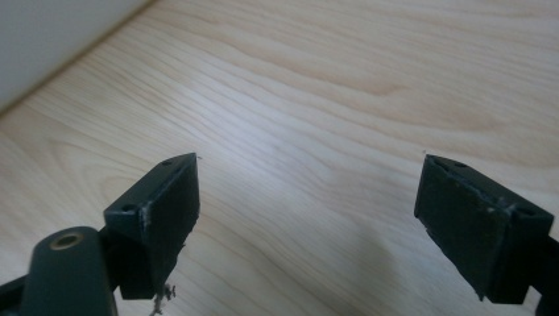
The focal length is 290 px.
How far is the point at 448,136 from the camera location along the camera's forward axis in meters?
0.15

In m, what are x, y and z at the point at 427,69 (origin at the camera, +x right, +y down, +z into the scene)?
(0.088, -0.053, 0.170)

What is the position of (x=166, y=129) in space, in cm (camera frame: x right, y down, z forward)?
(-6.3, -1.6, 16.0)

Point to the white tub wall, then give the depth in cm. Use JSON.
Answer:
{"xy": [46, 40], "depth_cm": 17.3}

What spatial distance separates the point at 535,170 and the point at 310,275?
0.12 metres

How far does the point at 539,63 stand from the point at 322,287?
0.586 feet

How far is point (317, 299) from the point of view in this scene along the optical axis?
0.11m

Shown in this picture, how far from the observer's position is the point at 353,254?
0.12 m

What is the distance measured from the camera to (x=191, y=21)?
210 mm

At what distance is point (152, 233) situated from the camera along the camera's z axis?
0.07 metres

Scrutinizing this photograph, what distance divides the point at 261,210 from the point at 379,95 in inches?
3.66

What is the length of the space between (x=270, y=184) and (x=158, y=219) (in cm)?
7.4

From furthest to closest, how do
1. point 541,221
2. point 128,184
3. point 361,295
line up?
1. point 128,184
2. point 361,295
3. point 541,221

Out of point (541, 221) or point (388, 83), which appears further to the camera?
point (388, 83)

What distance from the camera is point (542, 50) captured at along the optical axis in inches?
6.70

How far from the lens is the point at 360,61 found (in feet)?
0.58

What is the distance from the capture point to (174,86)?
0.582 ft

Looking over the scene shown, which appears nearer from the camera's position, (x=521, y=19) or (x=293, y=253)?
(x=293, y=253)
